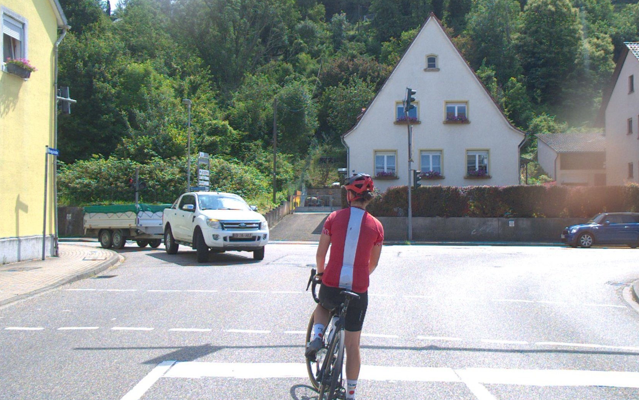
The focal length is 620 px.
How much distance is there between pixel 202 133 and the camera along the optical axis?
46161 mm

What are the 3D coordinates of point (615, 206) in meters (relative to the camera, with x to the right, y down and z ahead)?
(13.75, 0.30, 28.49)

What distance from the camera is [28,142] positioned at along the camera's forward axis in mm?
15771

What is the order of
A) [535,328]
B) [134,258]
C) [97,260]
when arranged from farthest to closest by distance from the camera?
[134,258] → [97,260] → [535,328]

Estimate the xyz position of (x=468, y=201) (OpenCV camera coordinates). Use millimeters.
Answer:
(7107, 73, 29394)

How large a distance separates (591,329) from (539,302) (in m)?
2.02

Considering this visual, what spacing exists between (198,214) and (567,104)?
58.8 metres

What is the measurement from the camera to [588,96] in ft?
224

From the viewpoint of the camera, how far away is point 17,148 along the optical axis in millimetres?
15256

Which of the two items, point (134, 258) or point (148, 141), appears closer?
point (134, 258)

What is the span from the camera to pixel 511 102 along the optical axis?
214 feet

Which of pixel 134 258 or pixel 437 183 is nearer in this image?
pixel 134 258

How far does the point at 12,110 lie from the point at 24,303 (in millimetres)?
6789

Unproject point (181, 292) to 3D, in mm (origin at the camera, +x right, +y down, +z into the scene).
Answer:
(-2389, 1518, 10793)

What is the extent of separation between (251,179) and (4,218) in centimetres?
2344

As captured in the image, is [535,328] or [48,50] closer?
[535,328]

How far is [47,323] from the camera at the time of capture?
822cm

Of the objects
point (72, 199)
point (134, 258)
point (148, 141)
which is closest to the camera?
point (134, 258)

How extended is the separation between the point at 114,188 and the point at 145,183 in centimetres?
325

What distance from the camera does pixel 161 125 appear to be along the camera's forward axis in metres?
36.3

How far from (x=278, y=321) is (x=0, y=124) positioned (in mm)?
9992

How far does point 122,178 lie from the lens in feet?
111

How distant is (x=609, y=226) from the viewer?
24823 millimetres
